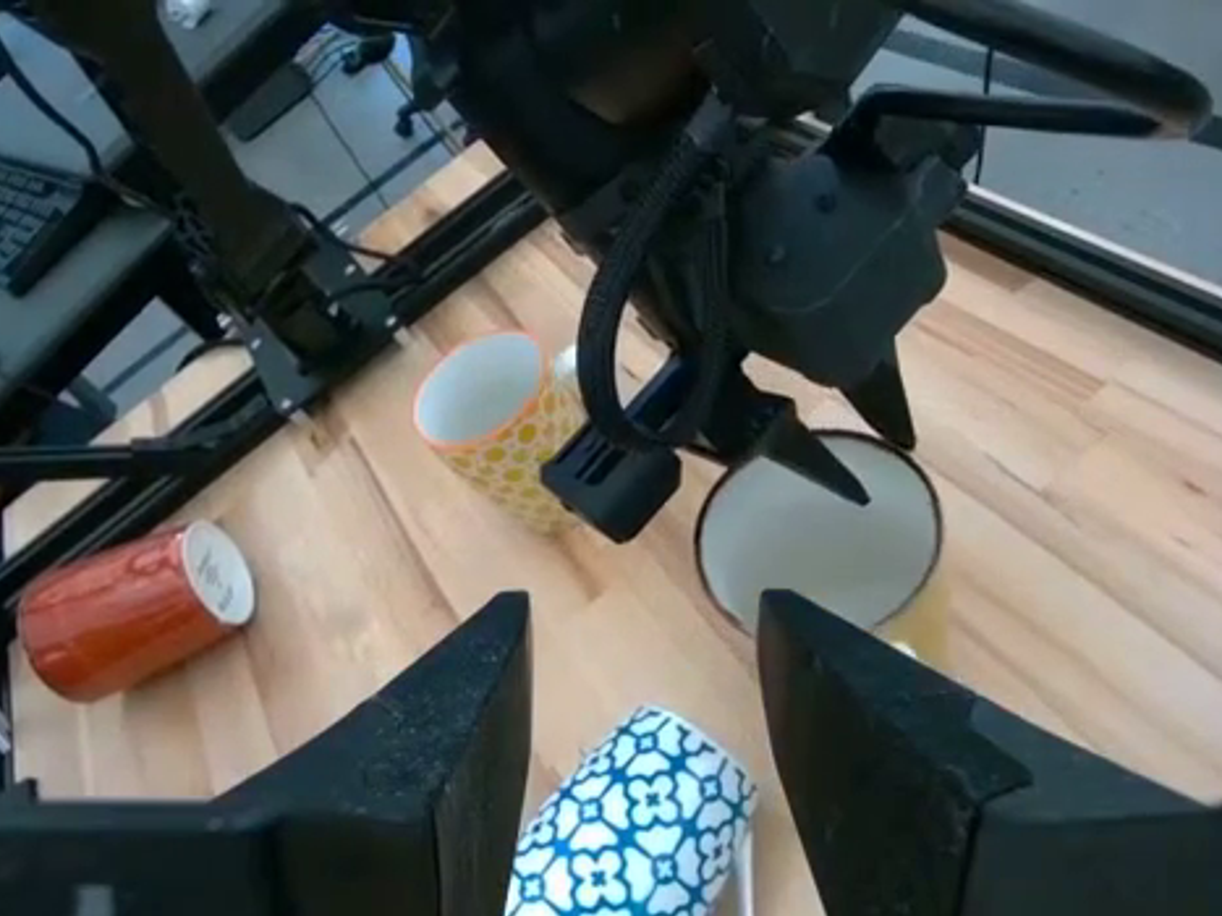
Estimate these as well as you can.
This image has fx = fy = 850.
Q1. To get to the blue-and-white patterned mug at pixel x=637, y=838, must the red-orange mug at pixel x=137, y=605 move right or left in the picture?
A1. Right

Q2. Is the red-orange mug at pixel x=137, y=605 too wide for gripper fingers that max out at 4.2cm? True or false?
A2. True

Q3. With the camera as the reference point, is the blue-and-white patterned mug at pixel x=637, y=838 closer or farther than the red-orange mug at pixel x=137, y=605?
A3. Closer

